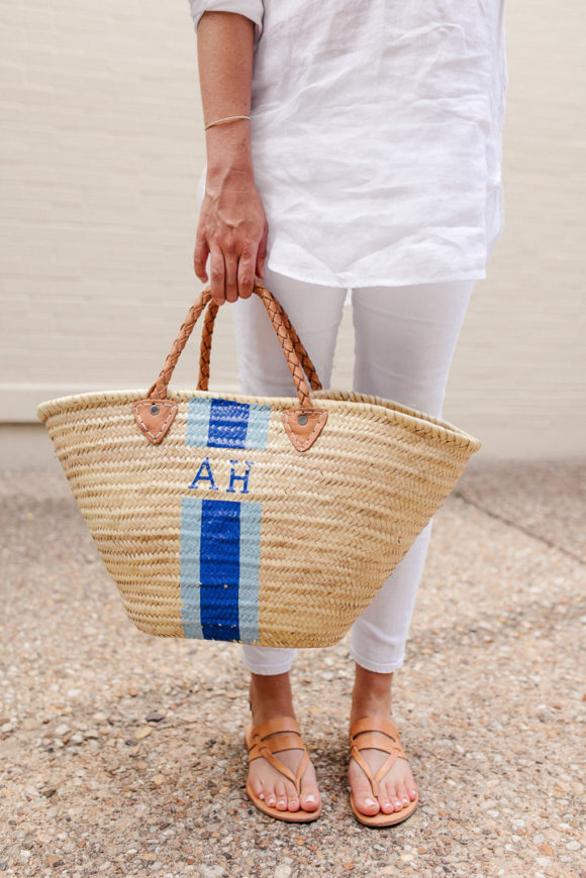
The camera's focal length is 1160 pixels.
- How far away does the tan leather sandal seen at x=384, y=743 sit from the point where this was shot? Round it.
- 161 centimeters.
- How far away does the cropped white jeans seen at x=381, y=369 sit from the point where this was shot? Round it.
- 151 centimeters.
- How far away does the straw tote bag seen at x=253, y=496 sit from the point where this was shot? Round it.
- 133 centimeters.
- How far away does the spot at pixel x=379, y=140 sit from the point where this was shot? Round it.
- 139 centimeters.
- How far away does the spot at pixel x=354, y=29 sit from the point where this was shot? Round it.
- 137 centimeters.
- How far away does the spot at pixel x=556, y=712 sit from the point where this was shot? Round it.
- 185 centimeters.
